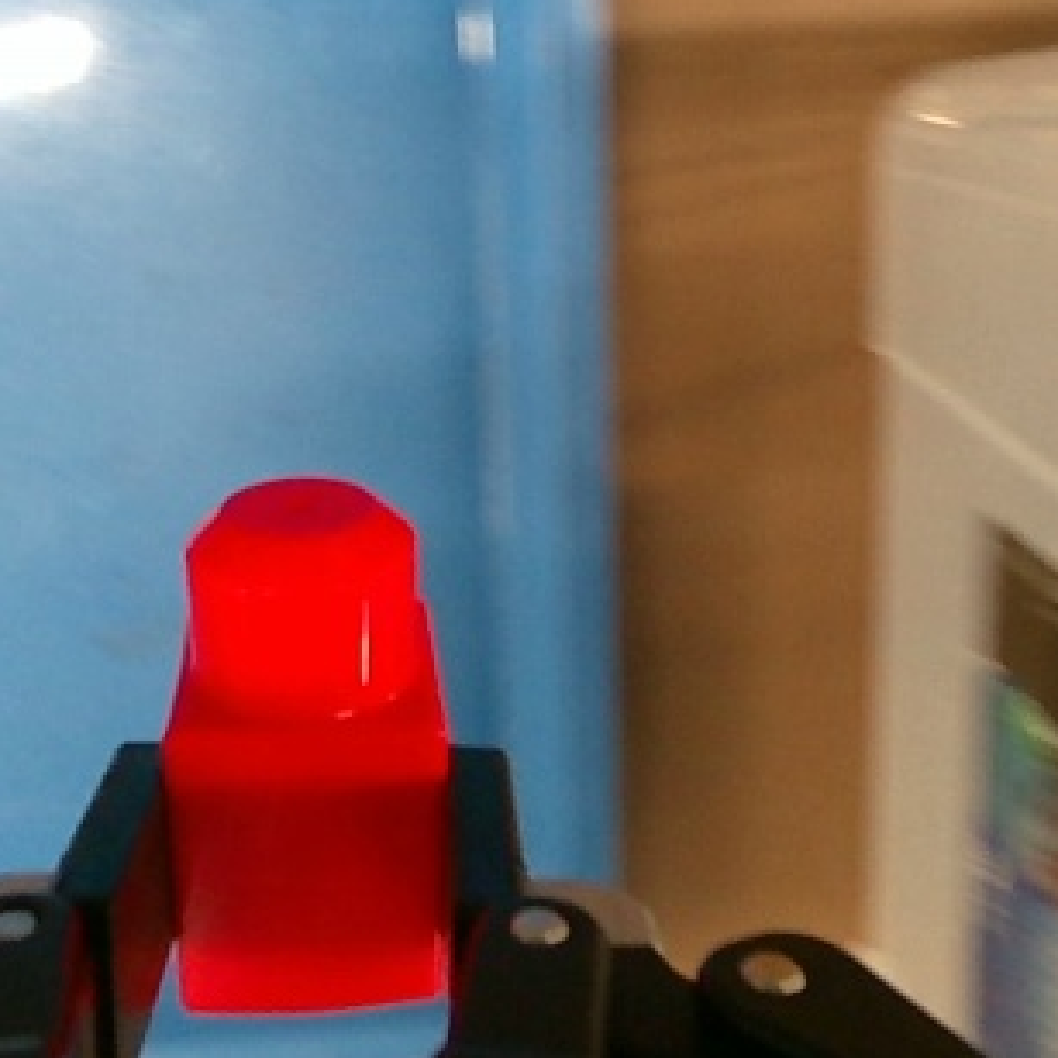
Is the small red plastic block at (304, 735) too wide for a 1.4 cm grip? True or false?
True
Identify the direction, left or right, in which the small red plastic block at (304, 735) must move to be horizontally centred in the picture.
Right
